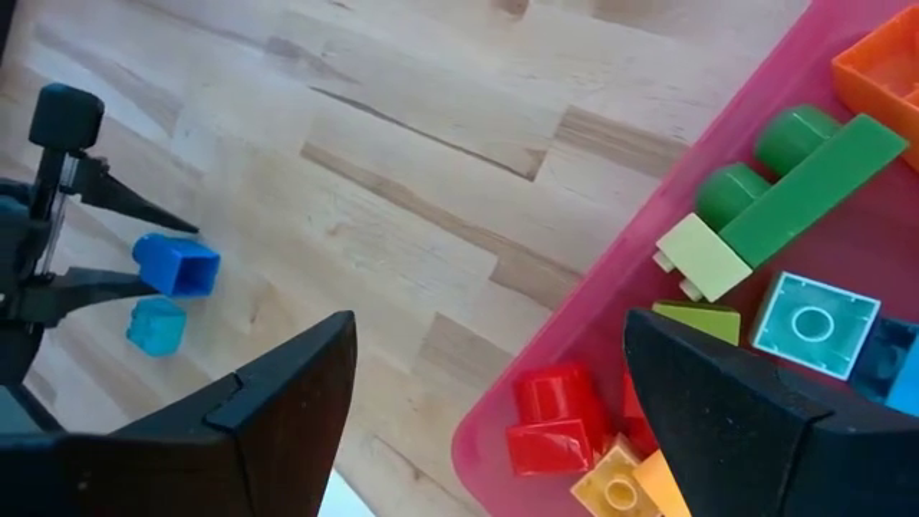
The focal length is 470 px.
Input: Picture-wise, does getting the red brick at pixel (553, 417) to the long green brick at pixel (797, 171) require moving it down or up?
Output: Up.
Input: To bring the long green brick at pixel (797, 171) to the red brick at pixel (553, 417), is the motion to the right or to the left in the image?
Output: Left.
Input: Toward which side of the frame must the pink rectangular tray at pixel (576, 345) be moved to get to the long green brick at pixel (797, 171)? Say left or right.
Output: Right.
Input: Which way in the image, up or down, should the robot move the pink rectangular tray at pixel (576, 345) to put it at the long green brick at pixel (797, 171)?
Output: Up.
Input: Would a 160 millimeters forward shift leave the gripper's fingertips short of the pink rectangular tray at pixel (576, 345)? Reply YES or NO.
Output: NO.
